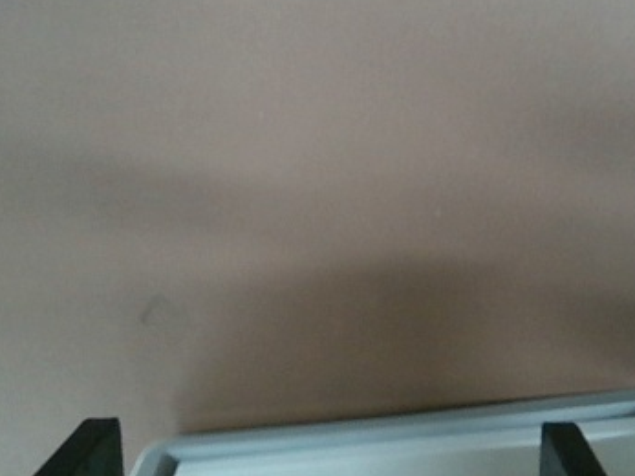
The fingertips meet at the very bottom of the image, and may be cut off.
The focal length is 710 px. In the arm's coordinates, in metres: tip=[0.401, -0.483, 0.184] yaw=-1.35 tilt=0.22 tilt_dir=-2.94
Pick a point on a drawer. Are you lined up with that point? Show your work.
Drawer: at (407, 429)
Where the gripper would land: (354, 201)
Offset right in the image ≈ 0.025 m
Offset up in the image ≈ -0.122 m
Image right, in the arm's axes = (cos(yaw), sin(yaw)) = (cos(-1.35), sin(-1.35)) = (0.219, -0.976)
Image up, in the arm's axes = (-sin(yaw), cos(yaw)) = (0.976, 0.219)
Move = offset right × image right + offset up × image up = 0.025 × (0.219, -0.976) + (-0.122) × (0.976, 0.219) = (-0.114, -0.051) m
Goal = tip + move = (0.401, -0.483) + (-0.114, -0.051) = (0.287, -0.534) m
Length of the move = √((-0.114)² + (-0.051)²) = 0.125 m
Lined up (within 0.02 m)? 0.125 ≥ 0.02, so no
